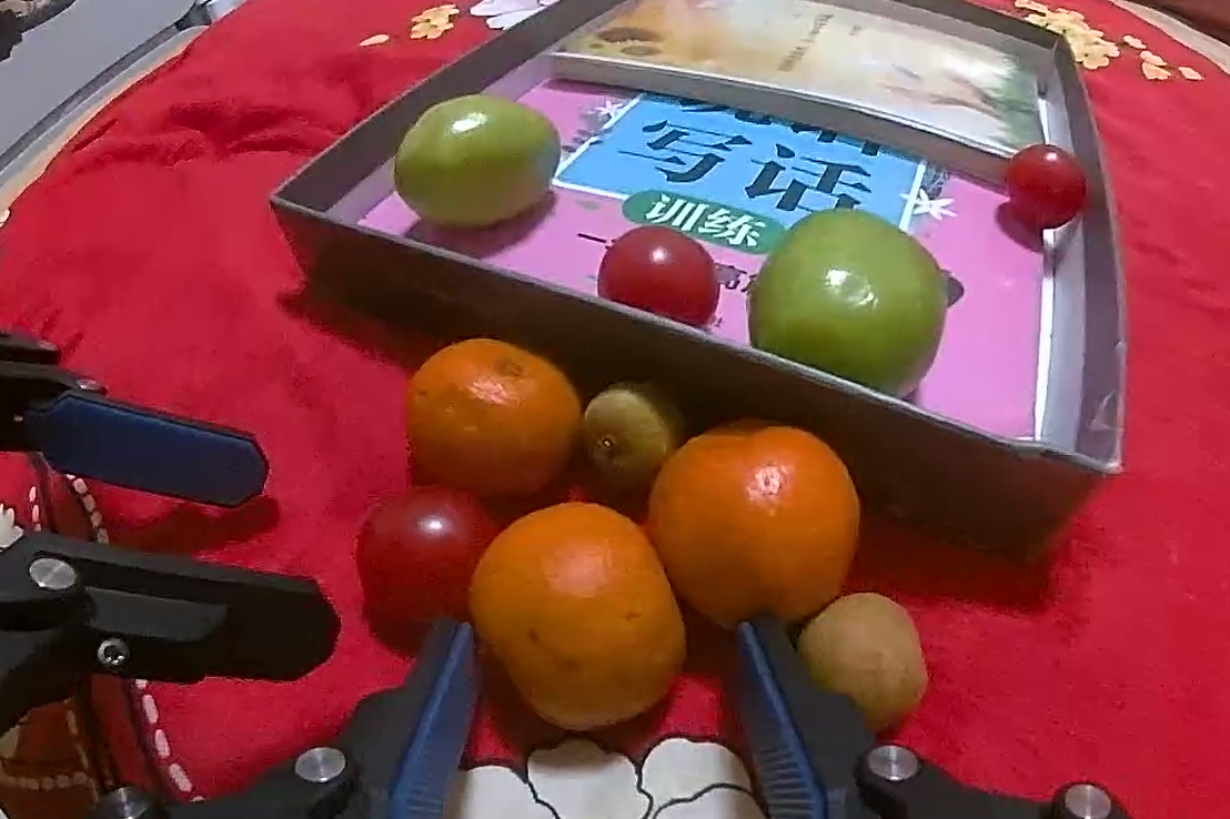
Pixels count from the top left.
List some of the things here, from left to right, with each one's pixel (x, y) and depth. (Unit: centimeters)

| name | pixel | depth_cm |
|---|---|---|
| red cherry tomato | [419, 552] | 13.2 |
| green fruit | [481, 160] | 17.5 |
| orange fruit | [486, 417] | 13.7 |
| orange fruit | [575, 602] | 10.9 |
| small brown fruit | [629, 431] | 14.1 |
| red cherry tomato | [658, 271] | 15.0 |
| orange fruit | [745, 521] | 11.5 |
| green fruit | [845, 293] | 12.6 |
| small brown fruit | [865, 648] | 11.2 |
| red cherry tomato | [1047, 188] | 17.5 |

